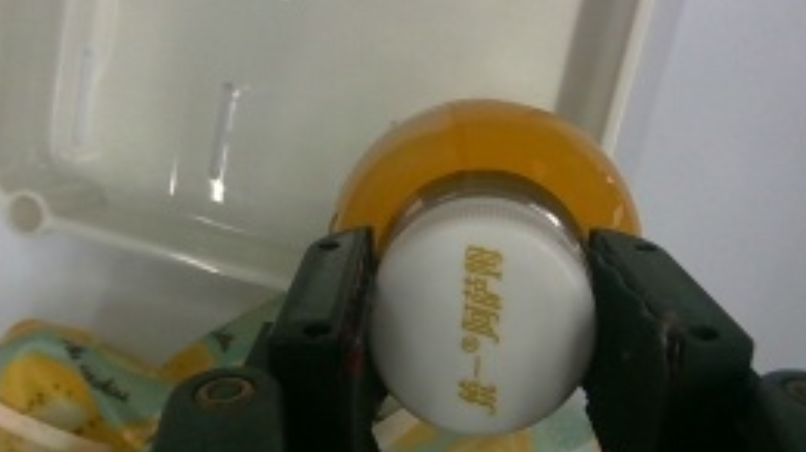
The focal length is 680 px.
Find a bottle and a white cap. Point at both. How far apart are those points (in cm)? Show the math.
Bottle: at (485, 190), depth ≈ 10.0 cm
White cap: at (485, 317), depth ≈ 9.1 cm
Offset across the image ≈ 1.8 cm
Depth offset = 10.0 − 9.1 = 0.9 cm
Total distance = √(offset across the image² + depth offset²) = √(1.8² + 0.9²) = 2.0 cm
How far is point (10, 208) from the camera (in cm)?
22.7
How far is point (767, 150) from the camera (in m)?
0.239
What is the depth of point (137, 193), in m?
0.263
